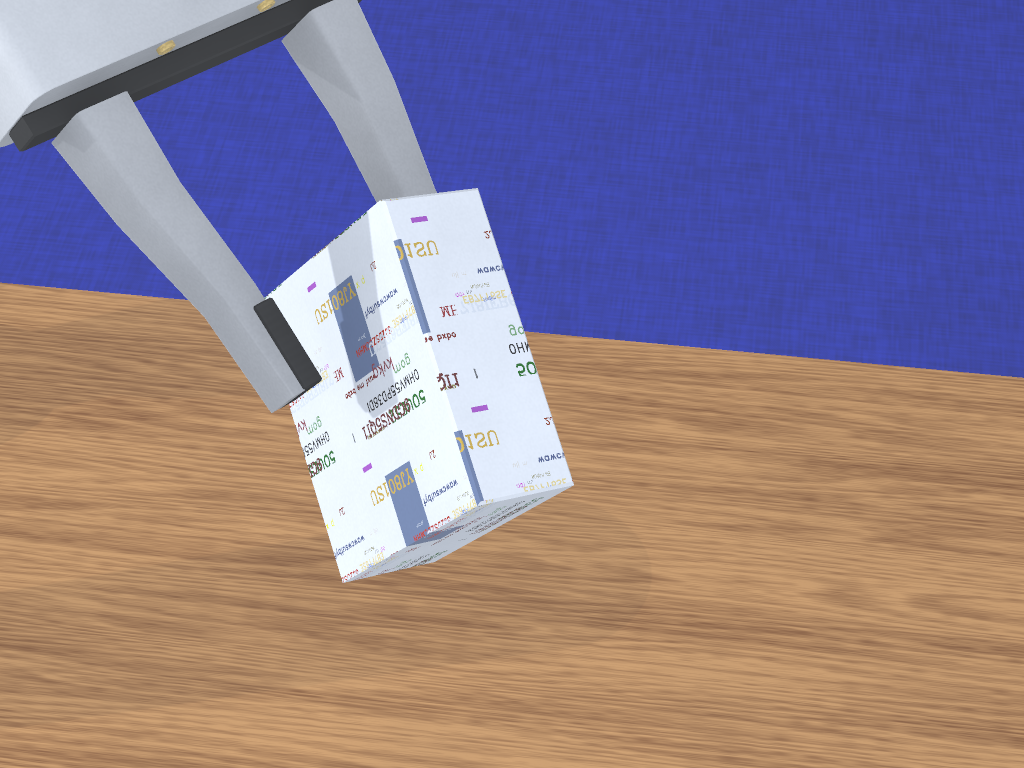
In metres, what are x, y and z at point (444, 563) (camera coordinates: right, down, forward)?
(-0.030, 0.079, 1.029)

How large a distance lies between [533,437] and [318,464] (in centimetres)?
7.4

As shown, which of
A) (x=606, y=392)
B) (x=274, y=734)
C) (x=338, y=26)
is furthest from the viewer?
(x=606, y=392)

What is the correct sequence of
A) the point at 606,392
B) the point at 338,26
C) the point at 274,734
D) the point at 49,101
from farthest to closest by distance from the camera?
the point at 606,392
the point at 274,734
the point at 338,26
the point at 49,101

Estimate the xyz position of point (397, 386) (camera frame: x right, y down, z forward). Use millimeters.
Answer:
(-29, 1, 591)

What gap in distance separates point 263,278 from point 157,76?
5.576 feet

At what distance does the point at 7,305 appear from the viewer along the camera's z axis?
115.1 centimetres

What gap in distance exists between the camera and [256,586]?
40.09 inches

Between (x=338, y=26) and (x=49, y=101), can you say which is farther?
(x=338, y=26)

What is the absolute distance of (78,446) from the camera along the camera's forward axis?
3.543 ft

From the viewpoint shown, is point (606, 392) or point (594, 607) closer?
point (594, 607)

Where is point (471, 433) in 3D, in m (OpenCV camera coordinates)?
(-0.010, 0.012, 0.575)

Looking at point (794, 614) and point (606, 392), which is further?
point (606, 392)

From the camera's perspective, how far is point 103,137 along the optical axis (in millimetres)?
582

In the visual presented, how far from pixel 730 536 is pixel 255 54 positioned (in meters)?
1.628

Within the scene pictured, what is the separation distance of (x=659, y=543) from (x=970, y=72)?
1.630 meters

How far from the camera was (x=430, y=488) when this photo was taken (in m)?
0.586

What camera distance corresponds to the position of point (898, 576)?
3.367ft

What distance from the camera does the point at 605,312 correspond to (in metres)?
2.262

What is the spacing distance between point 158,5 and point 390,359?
107 millimetres

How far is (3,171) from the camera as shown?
7.915ft

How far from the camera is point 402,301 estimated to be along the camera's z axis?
1.915 ft

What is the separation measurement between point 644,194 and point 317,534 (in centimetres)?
139.7
